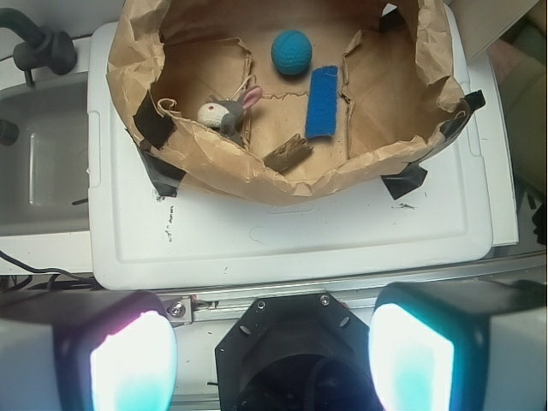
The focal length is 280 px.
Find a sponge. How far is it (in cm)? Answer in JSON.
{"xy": [323, 101], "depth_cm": 27.1}
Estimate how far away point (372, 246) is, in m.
0.282
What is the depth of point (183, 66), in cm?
29.6
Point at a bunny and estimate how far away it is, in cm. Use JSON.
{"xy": [224, 112], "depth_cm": 24.3}
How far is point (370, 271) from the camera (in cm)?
27.9
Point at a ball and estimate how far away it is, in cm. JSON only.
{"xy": [292, 52], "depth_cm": 26.4}
